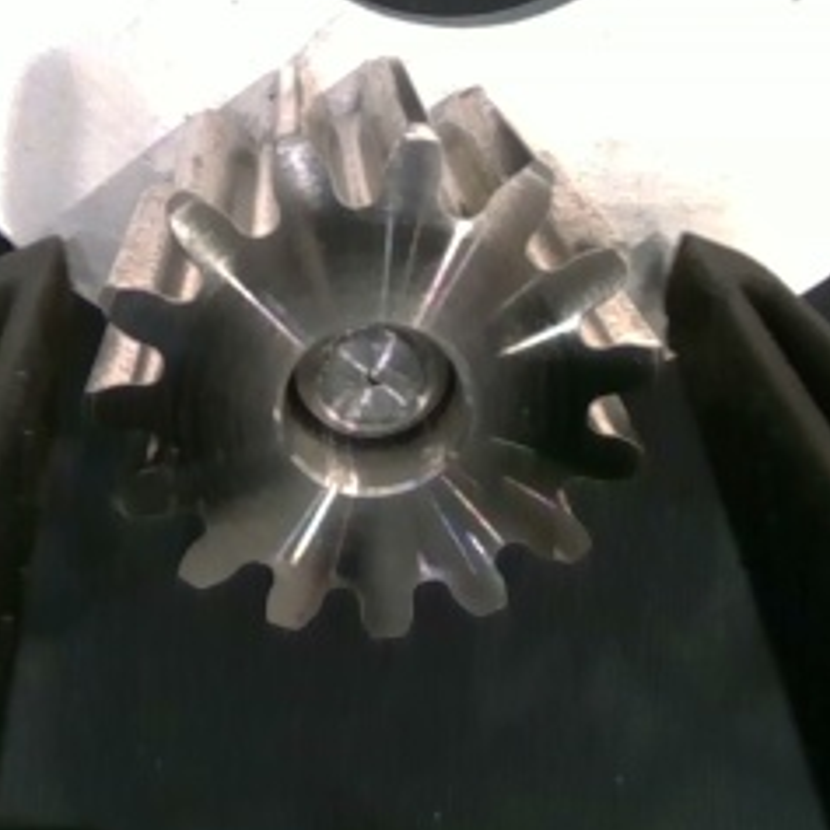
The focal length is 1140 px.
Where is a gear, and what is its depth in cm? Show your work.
Location: (379, 404)
Endpoints: (277, 619), (478, 96)
Span in pixels = √((478 − 277)² + (619 − 96)²) = 560 px
Real span ≈ 5.6 cm
Distance = focal length × real span ÷ span in pixels = 1140 × 5.6 ÷ 560 = 11.4 cm
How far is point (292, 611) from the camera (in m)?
0.110
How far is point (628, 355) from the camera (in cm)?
10.1
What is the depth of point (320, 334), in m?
0.101
